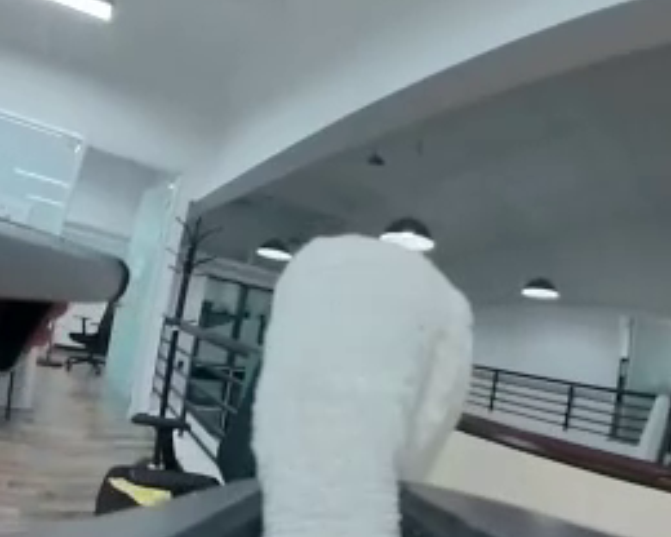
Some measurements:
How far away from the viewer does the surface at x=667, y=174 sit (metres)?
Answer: 3.2
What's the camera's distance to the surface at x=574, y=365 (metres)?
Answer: 5.4
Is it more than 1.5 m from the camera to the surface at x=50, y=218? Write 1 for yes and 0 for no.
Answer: 1
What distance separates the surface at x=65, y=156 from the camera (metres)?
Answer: 2.8
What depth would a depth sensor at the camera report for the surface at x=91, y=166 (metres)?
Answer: 3.3
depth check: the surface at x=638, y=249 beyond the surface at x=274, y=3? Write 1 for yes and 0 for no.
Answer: 1
